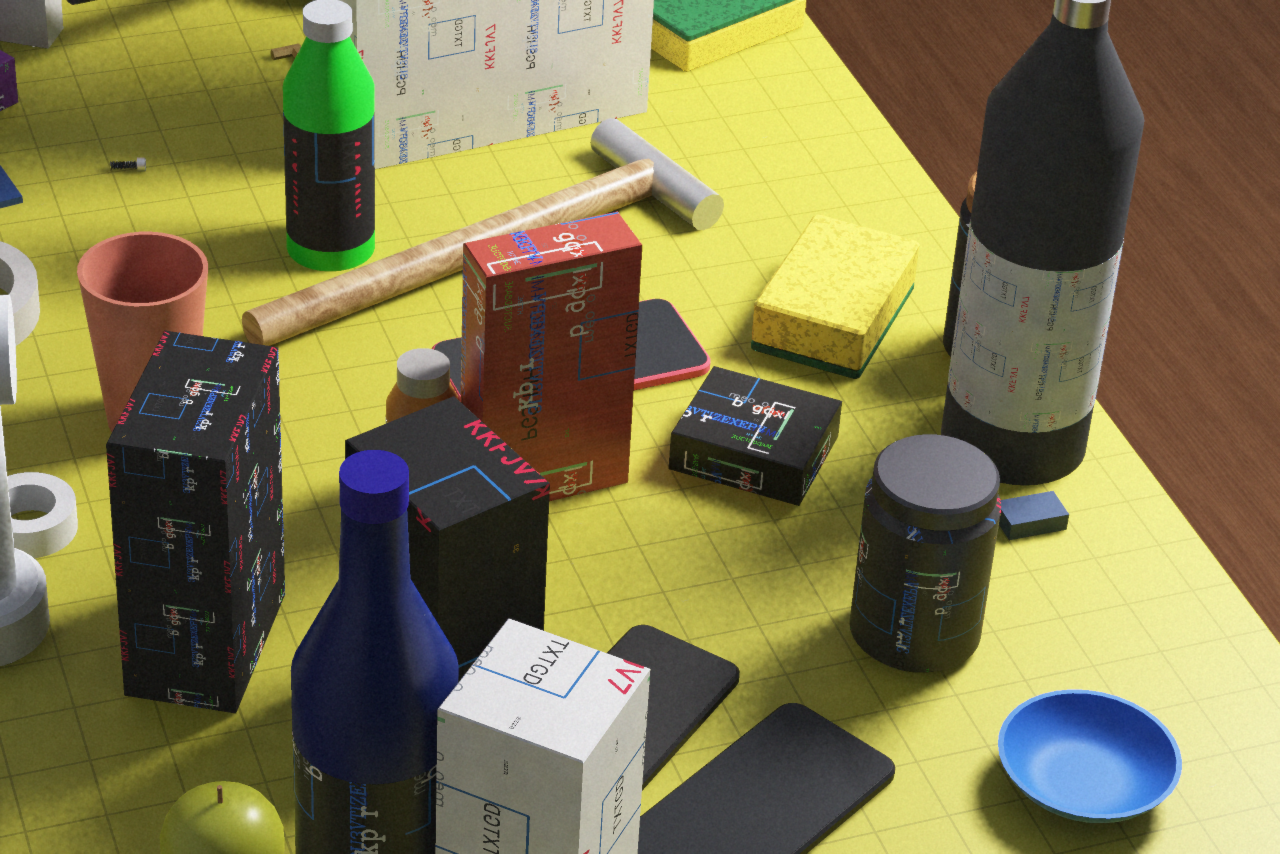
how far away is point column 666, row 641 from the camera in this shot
169 centimeters
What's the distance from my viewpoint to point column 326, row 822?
142 centimeters
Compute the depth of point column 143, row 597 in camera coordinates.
160 centimeters
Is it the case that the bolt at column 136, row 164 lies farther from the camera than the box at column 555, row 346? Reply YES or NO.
YES
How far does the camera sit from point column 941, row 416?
188 centimeters
